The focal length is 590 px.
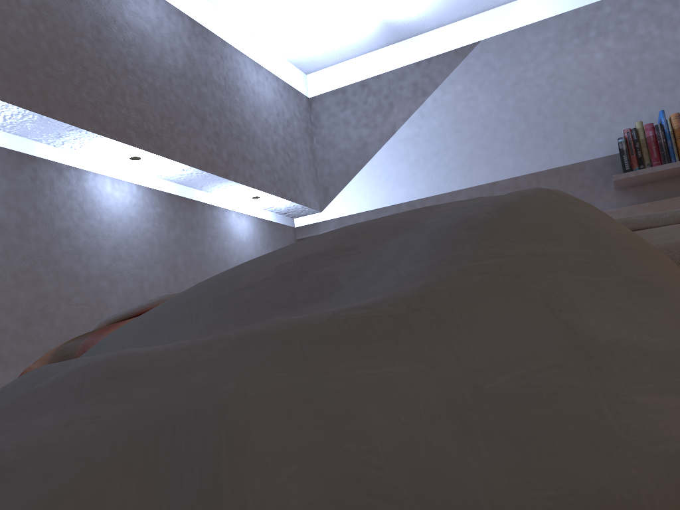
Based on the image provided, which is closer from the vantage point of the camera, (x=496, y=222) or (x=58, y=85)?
(x=496, y=222)

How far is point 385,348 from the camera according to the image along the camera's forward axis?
0.84 ft

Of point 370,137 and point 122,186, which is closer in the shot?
point 122,186

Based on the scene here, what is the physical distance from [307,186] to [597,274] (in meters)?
3.63

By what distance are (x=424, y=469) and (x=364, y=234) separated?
0.74 feet

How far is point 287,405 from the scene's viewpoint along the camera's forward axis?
0.76 ft

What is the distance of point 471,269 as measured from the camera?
0.97 ft

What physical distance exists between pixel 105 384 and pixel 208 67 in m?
3.11

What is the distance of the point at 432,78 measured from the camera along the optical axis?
3.75 meters

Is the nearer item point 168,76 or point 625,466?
point 625,466

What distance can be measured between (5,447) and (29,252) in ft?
7.44

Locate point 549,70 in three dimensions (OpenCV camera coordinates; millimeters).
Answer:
(1220, -1077, 3430)

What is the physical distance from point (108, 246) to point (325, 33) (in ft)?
6.45

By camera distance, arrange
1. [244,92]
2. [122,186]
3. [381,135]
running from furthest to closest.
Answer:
[381,135], [244,92], [122,186]

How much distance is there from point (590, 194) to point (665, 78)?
28.3 inches

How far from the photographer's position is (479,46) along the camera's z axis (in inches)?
143

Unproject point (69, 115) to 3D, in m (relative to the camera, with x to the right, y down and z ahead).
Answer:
(-1.03, -0.53, 2.24)

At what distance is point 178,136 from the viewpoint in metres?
2.79

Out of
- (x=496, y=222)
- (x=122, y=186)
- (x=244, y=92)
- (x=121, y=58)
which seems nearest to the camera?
(x=496, y=222)

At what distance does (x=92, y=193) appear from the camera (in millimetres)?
2556

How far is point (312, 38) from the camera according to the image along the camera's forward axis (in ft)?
12.2

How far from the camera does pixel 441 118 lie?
370 cm

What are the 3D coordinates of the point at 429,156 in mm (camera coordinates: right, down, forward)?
(563, -621, 3711)
